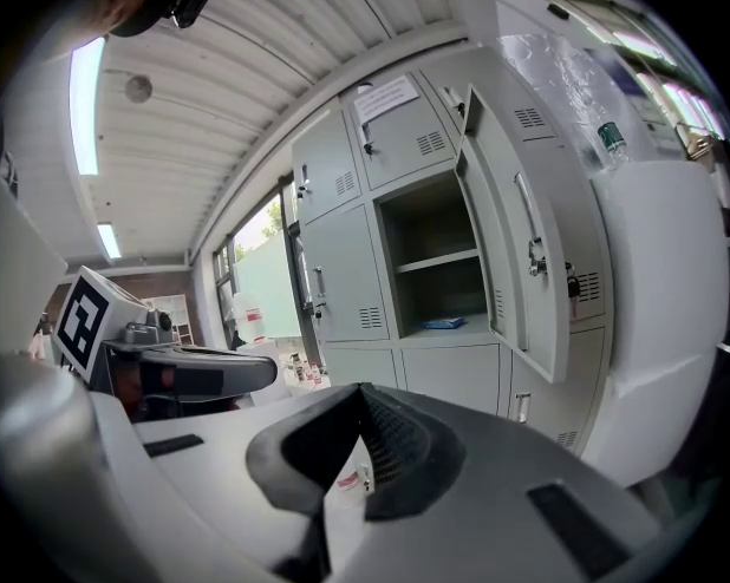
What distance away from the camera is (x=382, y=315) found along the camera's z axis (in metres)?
0.512

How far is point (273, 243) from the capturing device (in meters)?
1.880

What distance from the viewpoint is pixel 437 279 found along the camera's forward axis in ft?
2.639

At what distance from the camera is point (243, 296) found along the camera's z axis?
1409 mm

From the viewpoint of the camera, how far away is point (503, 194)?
222mm

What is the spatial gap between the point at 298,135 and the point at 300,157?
1.024 m

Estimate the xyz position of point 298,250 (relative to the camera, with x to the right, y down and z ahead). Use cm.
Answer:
(-63.5, -39.0, 162.0)

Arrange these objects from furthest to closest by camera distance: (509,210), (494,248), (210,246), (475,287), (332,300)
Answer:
(210,246) > (475,287) > (332,300) > (494,248) > (509,210)

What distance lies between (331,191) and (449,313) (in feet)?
2.192

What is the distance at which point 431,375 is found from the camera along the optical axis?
0.452 metres

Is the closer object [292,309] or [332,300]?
[332,300]

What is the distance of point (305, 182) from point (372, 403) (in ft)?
2.502

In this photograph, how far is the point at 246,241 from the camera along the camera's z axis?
89.84 inches

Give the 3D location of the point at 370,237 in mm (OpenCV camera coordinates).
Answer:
(16, -157, 509)

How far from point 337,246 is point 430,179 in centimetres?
33.9

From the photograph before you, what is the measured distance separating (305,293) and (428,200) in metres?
1.373

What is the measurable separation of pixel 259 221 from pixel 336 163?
81.09 inches

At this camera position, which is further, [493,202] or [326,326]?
[326,326]

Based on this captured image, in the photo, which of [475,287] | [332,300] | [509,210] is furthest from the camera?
[475,287]

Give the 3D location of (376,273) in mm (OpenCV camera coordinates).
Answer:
(32, -53, 510)

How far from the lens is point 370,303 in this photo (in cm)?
52.8

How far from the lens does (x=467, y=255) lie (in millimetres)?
431

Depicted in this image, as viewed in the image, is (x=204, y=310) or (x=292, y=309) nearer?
(x=292, y=309)
